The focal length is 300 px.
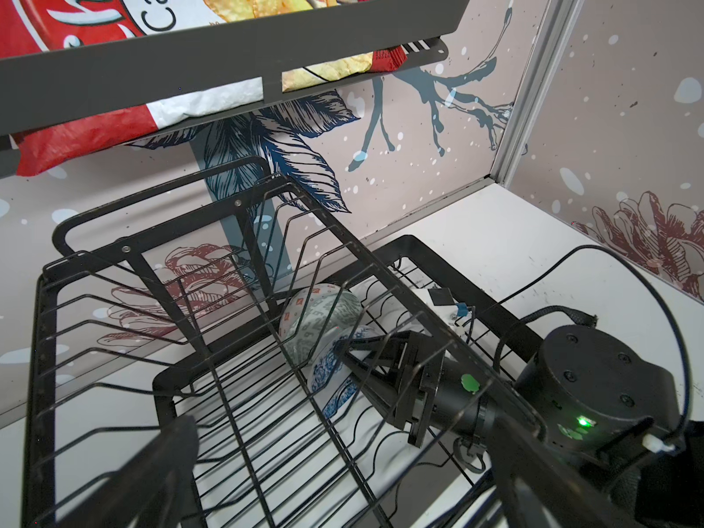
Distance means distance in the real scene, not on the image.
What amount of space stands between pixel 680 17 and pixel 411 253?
0.488 metres

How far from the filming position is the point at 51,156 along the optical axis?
0.545 ft

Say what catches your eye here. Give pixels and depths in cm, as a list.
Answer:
- blue-white bowl [331,383]: 34.1 cm
- grey-green bowl [322,320]: 35.1 cm

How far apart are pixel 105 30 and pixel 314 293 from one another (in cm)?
27.1

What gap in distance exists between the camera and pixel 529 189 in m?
0.730

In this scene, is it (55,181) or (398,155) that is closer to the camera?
(55,181)

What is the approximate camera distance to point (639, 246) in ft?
1.948

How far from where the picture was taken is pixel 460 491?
0.319 m

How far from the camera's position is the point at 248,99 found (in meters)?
0.214

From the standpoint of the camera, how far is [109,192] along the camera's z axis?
1.096ft

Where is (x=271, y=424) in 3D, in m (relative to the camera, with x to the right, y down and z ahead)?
(-0.096, 0.178, 0.352)

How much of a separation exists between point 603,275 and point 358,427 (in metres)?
0.488

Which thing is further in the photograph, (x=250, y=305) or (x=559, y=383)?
(x=250, y=305)

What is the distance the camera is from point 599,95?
1.793 feet

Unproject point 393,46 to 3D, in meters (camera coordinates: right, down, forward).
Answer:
(0.035, -0.172, 0.249)

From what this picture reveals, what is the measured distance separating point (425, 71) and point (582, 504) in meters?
0.548

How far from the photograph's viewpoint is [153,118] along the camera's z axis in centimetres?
18.4

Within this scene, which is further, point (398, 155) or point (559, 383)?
point (398, 155)
